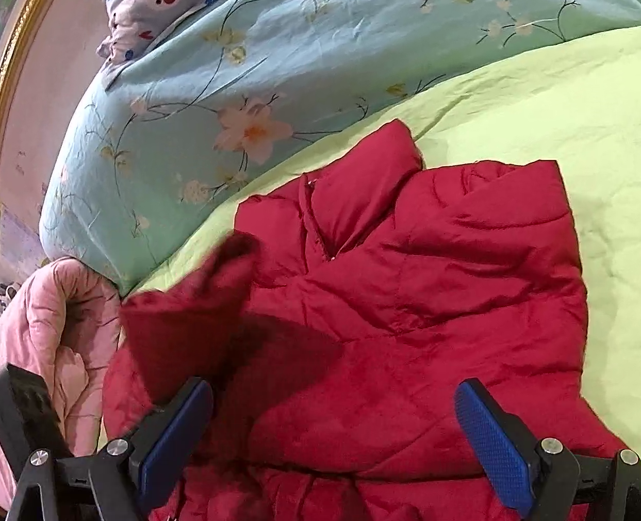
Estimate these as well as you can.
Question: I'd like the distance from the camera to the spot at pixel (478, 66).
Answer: It's about 313 millimeters away.

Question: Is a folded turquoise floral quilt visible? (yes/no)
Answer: Yes.

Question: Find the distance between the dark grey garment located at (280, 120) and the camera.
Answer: I don't see a dark grey garment.

